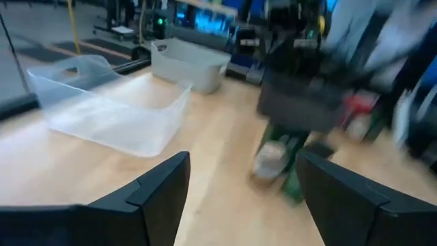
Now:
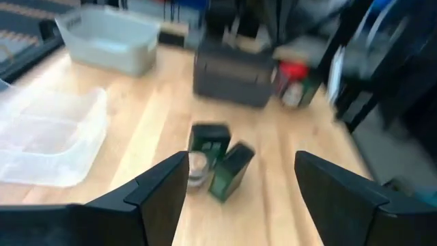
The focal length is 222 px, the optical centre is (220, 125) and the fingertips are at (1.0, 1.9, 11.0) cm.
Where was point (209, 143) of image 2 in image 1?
[288, 137]
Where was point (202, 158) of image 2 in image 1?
[279, 148]
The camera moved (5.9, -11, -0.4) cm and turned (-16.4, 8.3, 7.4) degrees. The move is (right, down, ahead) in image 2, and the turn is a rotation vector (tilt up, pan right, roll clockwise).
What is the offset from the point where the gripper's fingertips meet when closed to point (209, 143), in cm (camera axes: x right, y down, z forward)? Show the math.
In image 1: (288, 137)
Lens distortion: small
Corrected for the turn = (288, 137) rotated by (16.4, -8.3, -7.4) degrees = (252, 66)
Disparity in y = 66 - 143 = -77 px
Pixels from centre = 66 - 125 = -59 px
Depth = (focal length * move down - pixels from centre * move ahead) / disparity = (222 * (-11) - (-59) * (-0.4)) / (-77) = (-2442 - 23.6) / (-77) = -2465.6 / (-77) = 32.0 cm
Right of the camera = (x - centre x) * depth / focal length = (209 - 220) * 32.0 / 222 = -1.6 cm
Down from the camera = (y - centre y) * depth / focal length = (143 - 125) * 32.0 / 222 = 2.6 cm
From the fingertips = (right, down, depth) - fingertips = (-1.6, 2.6, 32.0) - (1.0, 1.9, 11.0) = (-2.6, 0.7, 21.0) cm
If I closed now, would that point be between the fingertips? no
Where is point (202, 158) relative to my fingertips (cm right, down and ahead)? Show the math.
In image 1: (279, 148)
Lens distortion: small
Corrected for the turn = (279, 148) rotated by (16.4, -8.3, -7.4) degrees = (244, 79)
Disparity in y = 79 - 158 = -79 px
Pixels from centre = 79 - 125 = -46 px
Depth = (focal length * move down - pixels from centre * move ahead) / disparity = (222 * (-11) - (-46) * (-0.4)) / (-79) = (-2442 - 18.4) / (-79) = -2460.4 / (-79) = 31.1 cm
Right of the camera = (x - centre x) * depth / focal length = (202 - 220) * 31.1 / 222 = -2.5 cm
Down from the camera = (y - centre y) * depth / focal length = (158 - 125) * 31.1 / 222 = 4.6 cm
From the fingertips = (right, down, depth) - fingertips = (-2.5, 4.6, 31.1) - (1.0, 1.9, 11.0) = (-3.5, 2.7, 20.1) cm
If I closed now, would that point be between the fingertips? no
